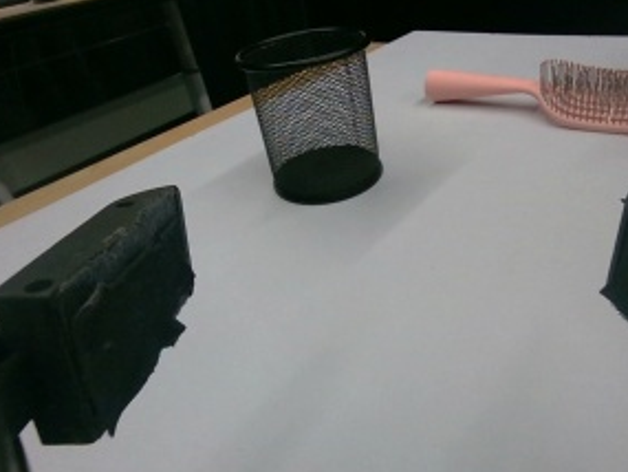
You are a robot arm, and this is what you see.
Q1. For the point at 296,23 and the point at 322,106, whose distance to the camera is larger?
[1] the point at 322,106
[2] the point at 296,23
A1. [2]

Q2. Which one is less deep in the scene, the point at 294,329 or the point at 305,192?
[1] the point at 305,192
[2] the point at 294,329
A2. [2]

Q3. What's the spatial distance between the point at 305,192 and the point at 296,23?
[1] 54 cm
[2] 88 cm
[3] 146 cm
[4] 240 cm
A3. [4]

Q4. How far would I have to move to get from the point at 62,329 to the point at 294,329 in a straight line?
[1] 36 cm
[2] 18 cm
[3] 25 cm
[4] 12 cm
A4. [2]

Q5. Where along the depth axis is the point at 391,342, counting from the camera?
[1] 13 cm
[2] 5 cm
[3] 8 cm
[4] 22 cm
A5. [4]

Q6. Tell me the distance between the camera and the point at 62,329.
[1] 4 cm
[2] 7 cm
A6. [2]

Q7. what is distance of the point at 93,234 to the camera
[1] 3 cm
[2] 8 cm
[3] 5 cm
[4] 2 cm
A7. [2]

